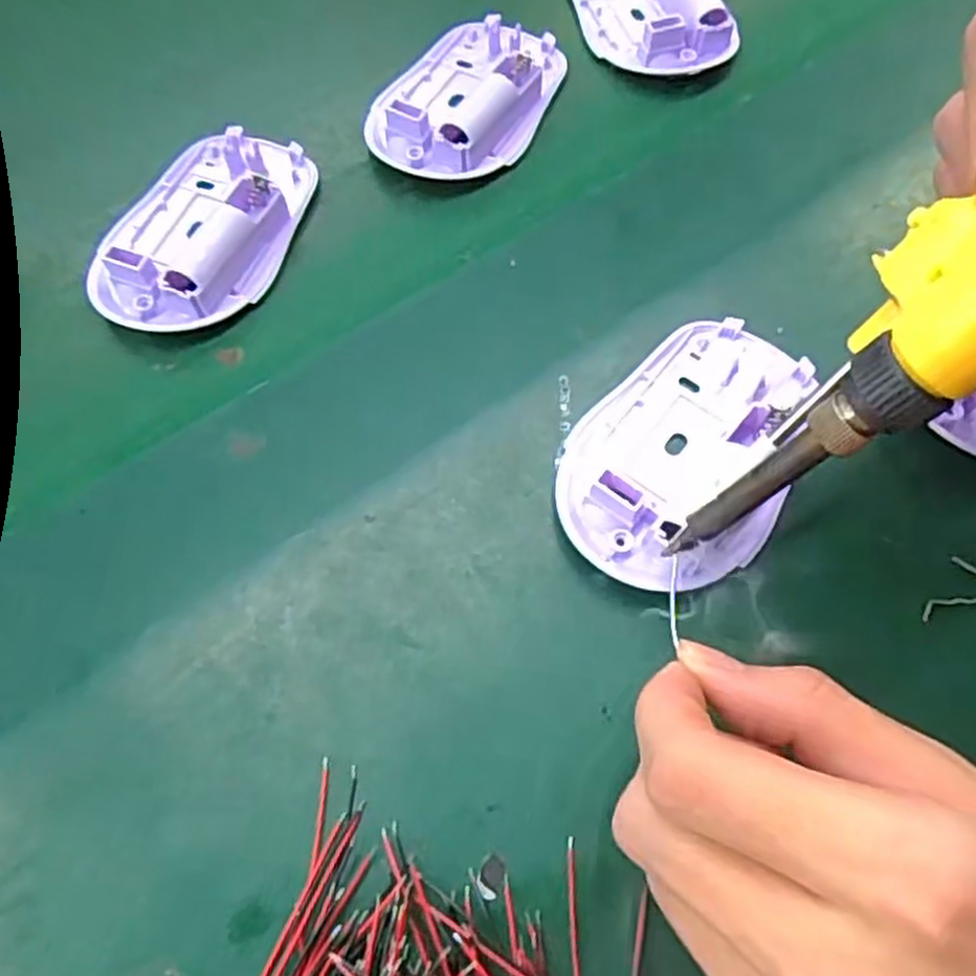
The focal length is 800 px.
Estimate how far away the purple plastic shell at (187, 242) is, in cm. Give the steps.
Endpoints: (300, 144), (124, 327)
Physical size ≈ 8.9 cm
Apparent size = √((300 - 124)² + (327 - 144)²) = 254 px
Distance = focal length × physical size / apparent size = 800 × 8.9 / 254 = 28.0 cm
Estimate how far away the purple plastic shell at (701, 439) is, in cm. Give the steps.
Endpoints: (691, 321), (691, 591)
Physical size ≈ 8.1 cm
Apparent size = 591 - 321 = 270 px
Distance = focal length × physical size / apparent size = 800 × 8.1 / 270 = 24.0 cm
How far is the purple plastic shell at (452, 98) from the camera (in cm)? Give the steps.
Endpoints: (395, 170), (548, 31)
Physical size ≈ 8.0 cm
Apparent size = √((548 - 395)² + (170 - 31)²) = 207 px
Distance = focal length × physical size / apparent size = 800 × 8.0 / 207 = 30.9 cm
